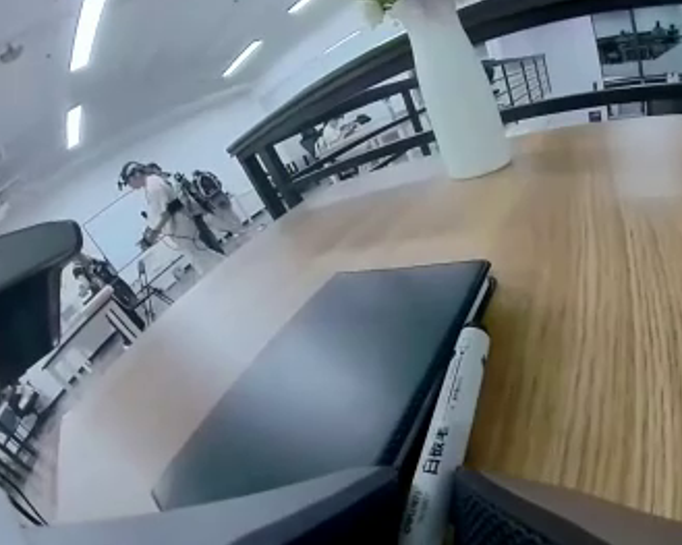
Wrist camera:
Tell me whether point [465, 432] is closer to the camera than point [473, 160].
Yes.
From where this photo was taken, how far away is point [419, 492]? Round it.
About 0.09 m.
Find the distance between the vase near [457, 90] and the camera. Round it.
About 0.34 m.
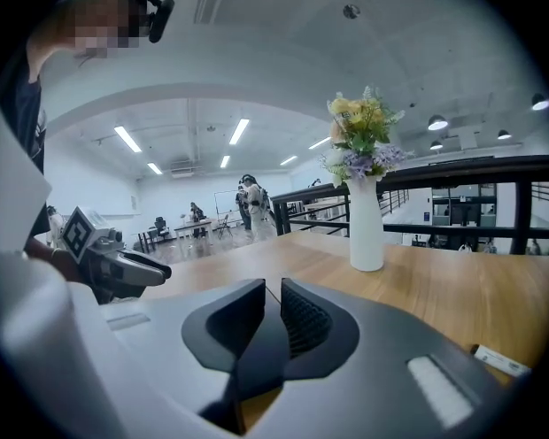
Tell me whether point [226, 265] is closer to the camera than the vase near [366, 233].
No.
From where this photo was taken, how far away is point [249, 256]? Round it.
About 0.56 m.
Find the distance between point [214, 208] and the camera. Round it.
About 5.06 m.
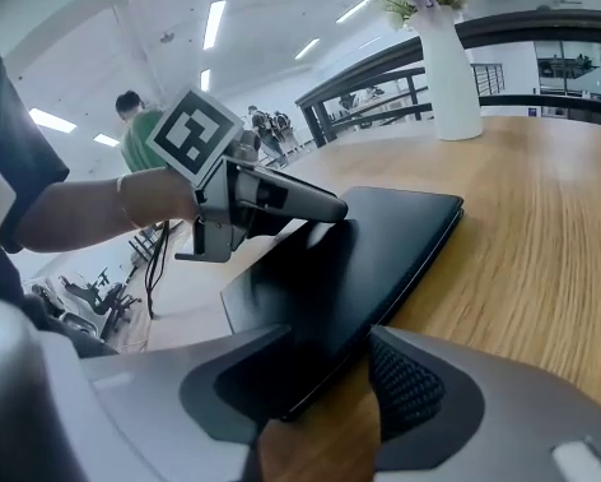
Tell me whether point [229, 86] is closer to the camera than the notebook near [371, 246].
No.
From where this photo was taken, how far away is point [409, 344]? Round it.
About 0.07 m.
Find the distance between point [358, 227] and the camera. Round it.
About 0.15 m.
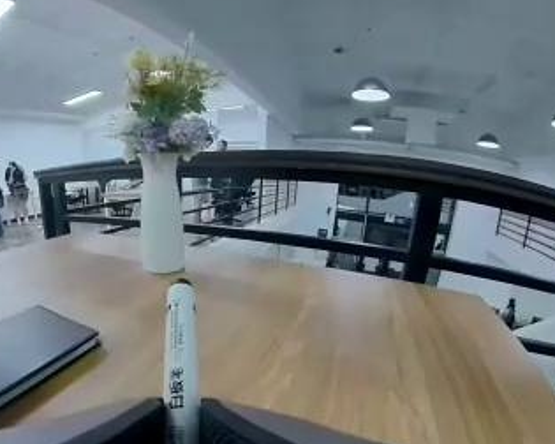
Tell me whether the white marker pen near [178, 362] is closer to the camera than point [162, 254].
Yes.
From where this photo was taken, how far away is point [332, 214]? Round it.
About 6.43 m.
Find the distance between point [310, 286] and the camera. Round it.
About 0.50 m.
